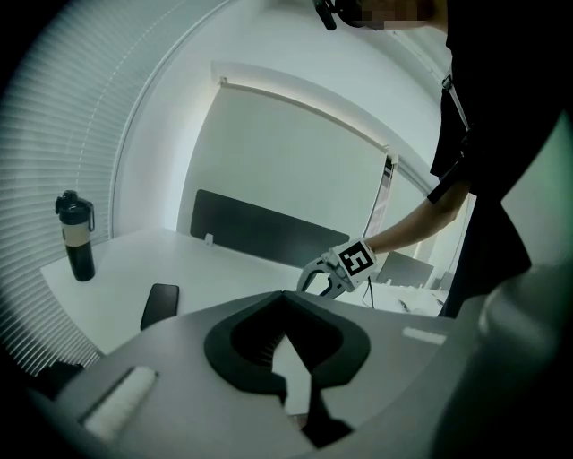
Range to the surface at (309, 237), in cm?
66.9cm
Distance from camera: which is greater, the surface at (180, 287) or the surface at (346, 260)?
the surface at (180, 287)
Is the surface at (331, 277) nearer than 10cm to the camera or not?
no
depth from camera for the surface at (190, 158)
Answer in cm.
68.0cm
